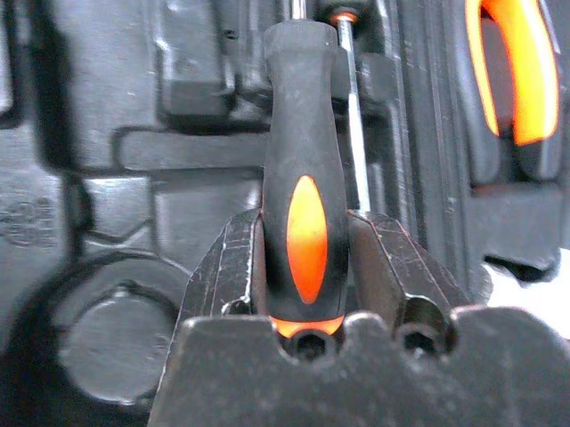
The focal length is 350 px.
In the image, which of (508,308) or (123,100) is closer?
(508,308)

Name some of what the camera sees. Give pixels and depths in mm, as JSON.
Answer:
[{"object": "screwdriver", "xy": [305, 187], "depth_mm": 86}]

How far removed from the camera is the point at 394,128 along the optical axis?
0.411ft

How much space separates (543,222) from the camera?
145 millimetres

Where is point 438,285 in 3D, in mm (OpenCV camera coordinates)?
(28, 13, 63)

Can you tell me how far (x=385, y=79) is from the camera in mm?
125

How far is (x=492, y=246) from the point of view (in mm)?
136

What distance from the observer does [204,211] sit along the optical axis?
10.9 centimetres

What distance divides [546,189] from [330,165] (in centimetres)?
11.3

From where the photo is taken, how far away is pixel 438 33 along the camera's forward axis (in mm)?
133

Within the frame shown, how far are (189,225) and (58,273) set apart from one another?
37 millimetres

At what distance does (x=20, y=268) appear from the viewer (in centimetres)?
9.0

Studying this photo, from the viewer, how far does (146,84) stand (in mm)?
110

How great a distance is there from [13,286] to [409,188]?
4.85 inches

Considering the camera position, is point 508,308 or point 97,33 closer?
point 508,308

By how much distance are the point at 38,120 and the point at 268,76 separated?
0.220 feet

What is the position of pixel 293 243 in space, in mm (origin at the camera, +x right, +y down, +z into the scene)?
(3, 7, 86)

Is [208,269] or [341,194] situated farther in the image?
[341,194]
